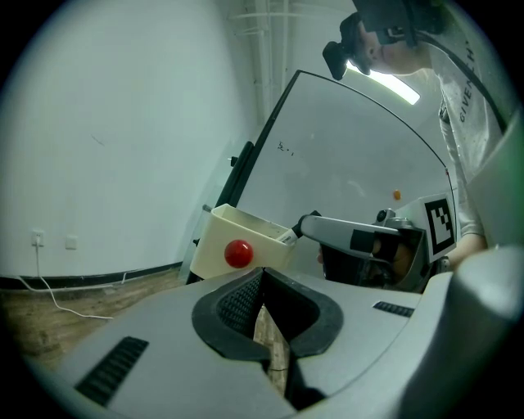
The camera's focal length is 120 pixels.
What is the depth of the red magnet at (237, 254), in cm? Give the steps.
Real span ≈ 3.0 cm
Opposite edges: (224, 254), (253, 254)
Apparent span = 253 − 224 = 29 px
Distance = focal length × real span ÷ apparent span = 120 × 3.0 ÷ 29 = 12.4 cm
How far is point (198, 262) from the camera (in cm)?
13.9
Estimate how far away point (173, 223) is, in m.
1.371
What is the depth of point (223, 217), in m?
0.198
